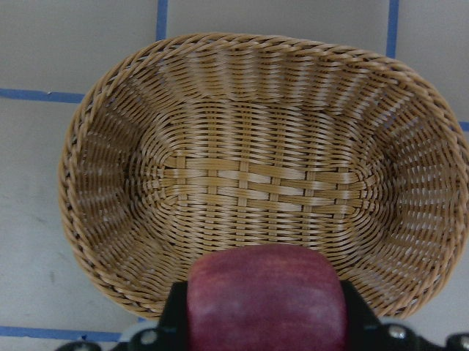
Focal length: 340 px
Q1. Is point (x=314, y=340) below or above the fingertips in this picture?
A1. In the picture, point (x=314, y=340) is below the fingertips.

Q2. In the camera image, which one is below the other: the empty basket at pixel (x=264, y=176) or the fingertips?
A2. The fingertips appear below the empty basket at pixel (x=264, y=176) in the camera image.

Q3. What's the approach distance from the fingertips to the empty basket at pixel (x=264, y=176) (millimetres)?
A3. 179mm from the fingertips.

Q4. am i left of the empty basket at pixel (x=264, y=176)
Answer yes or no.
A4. Yes

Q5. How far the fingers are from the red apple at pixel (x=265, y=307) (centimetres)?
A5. My estimate: 2.8cm.

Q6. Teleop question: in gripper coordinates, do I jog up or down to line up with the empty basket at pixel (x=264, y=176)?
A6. It's up.

